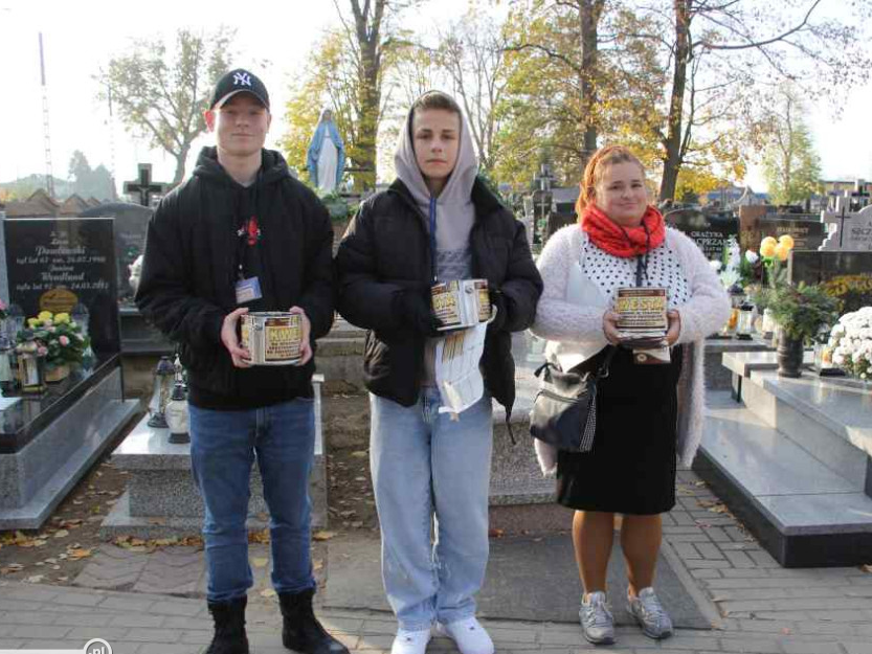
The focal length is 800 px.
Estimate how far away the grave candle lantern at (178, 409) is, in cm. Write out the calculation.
Endpoints: (175, 382), (179, 443)
Physical span ≈ 34.1 cm
Span in the image = √((179 − 175)² + (443 − 382)²) = 61 px
Distance = focal length × physical span / span in the image = 800 × 34.1 / 61 = 447.2 cm
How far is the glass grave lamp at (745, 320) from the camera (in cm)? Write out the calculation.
Endpoints: (747, 301), (744, 339)
Physical span ≈ 37.5 cm
Span in the image = √((747 − 744)² + (339 − 301)²) = 38 px
Distance = focal length × physical span / span in the image = 800 × 37.5 / 38 = 789.5 cm
